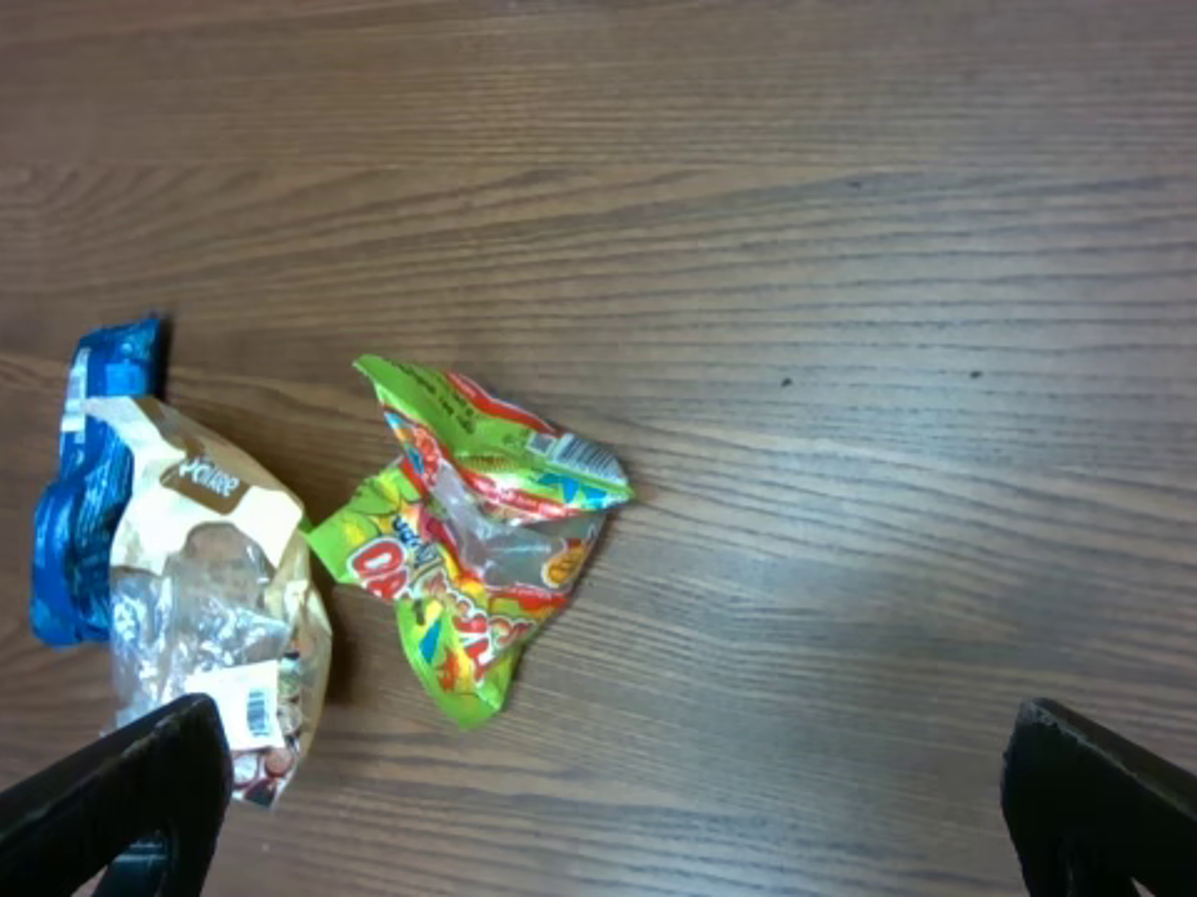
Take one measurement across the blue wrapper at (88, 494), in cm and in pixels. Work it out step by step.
Real size ≈ 17.9 cm
Edges: (57, 643), (123, 328)
Apparent size = √((123 - 57)² + (643 - 328)²) = 322 px
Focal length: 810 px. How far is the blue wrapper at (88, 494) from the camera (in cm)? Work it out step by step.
Depth = focal length · real size / apparent size = 810 · 17.9 / 322 = 45.0 cm
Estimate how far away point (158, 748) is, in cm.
8.2
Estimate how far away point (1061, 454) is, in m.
0.322
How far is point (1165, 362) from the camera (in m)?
0.314
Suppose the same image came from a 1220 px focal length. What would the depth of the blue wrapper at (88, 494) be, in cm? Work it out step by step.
Depth = focal length · real size / apparent size = 1220 · 17.9 / 322 = 67.8 cm
